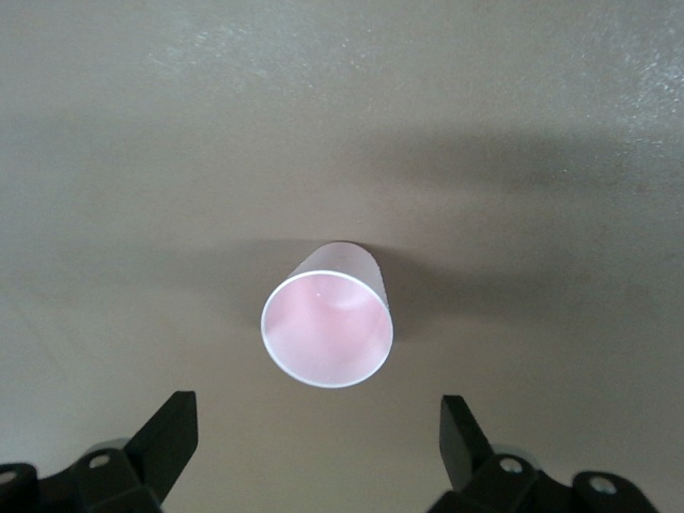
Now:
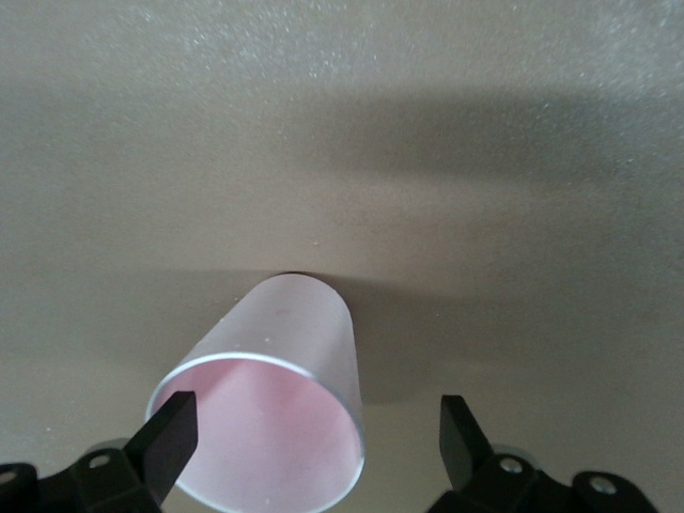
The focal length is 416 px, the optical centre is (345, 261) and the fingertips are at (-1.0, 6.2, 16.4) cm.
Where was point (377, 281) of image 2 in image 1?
[399, 249]
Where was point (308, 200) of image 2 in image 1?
[354, 192]
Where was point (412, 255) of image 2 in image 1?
[422, 231]
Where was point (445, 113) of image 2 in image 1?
[446, 138]
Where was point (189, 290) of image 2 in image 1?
[268, 253]
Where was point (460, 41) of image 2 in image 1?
[455, 94]
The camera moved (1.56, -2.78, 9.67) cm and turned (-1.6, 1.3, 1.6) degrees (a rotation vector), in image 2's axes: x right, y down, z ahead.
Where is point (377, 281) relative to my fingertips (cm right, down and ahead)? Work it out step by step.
Match in image 1: (399, 249)
Lens distortion: small
Corrected for the turn = (399, 249) rotated by (1.6, -1.3, -1.6) degrees = (389, 236)
Shift in y = 236 − 281 = -45 px
Pixels from centre = 236 − 261 = -25 px
Depth = (focal length × move down − pixels from centre × move ahead) ÷ shift = (416 × (-2.78) − (-25) × 9.67) ÷ (-45) = (-1156.48 − (-241.75)) ÷ (-45) = -914.73 ÷ (-45) = 20.3 cm
Right of the camera = (x − centre x) × depth ÷ focal length = (377 − 345) × 20.3 ÷ 416 = 1.6 cm
Down from the camera = (y − centre y) × depth ÷ focal length = (281 − 261) × 20.3 ÷ 416 = 1.0 cm
From the fingertips = (right, down, depth) − fingertips = (1.6, 1.0, 20.3) − (-1.0, 6.2, 16.4) = (2.6, -5.2, 3.9) cm
Would the fingertips close on that exact spot? no
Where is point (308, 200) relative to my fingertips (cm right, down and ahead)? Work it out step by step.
Match in image 1: (354, 192)
Lens distortion: small
Corrected for the turn = (354, 192) rotated by (1.6, -1.3, -1.6) degrees = (342, 180)
Shift in x = 342 − 308 = 34 px
Pixels from centre = 342 − 345 = -3 px
Depth = (focal length × move right − pixels from centre × move ahead) ÷ shift = (416 × 1.56 − (-3) × 9.67) ÷ 34 = (648.96 − (-29.01)) ÷ 34 = 677.97 ÷ 34 = 19.9 cm
Right of the camera = (x − centre x) × depth ÷ focal length = (308 − 345) × 19.9 ÷ 416 = -1.8 cm
Down from the camera = (y − centre y) × depth ÷ focal length = (200 − 261) × 19.9 ÷ 416 = -2.9 cm
From the fingertips = (right, down, depth) − fingertips = (-1.8, -2.9, 19.9) − (-1.0, 6.2, 16.4) = (-0.8, -9.1, 3.5) cm
Would the fingertips close on that exact spot? no
